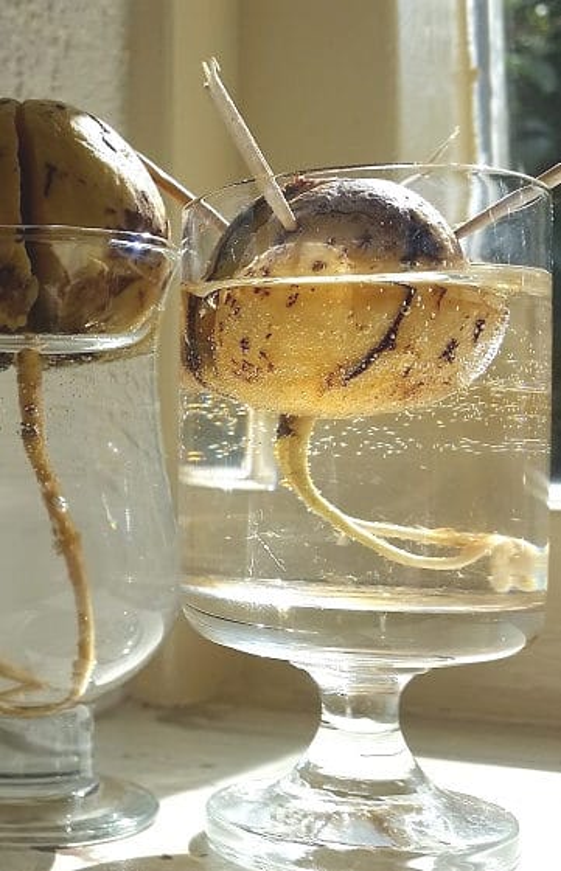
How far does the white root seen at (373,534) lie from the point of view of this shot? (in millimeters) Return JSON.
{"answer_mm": 326}
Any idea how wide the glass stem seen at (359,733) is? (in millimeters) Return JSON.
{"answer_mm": 15}
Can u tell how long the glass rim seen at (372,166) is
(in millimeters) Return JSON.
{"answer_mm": 64}
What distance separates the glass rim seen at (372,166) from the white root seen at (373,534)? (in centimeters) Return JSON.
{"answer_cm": 6.4}
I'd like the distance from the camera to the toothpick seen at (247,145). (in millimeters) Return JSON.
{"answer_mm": 335}
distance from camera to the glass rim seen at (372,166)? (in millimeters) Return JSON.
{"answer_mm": 333}
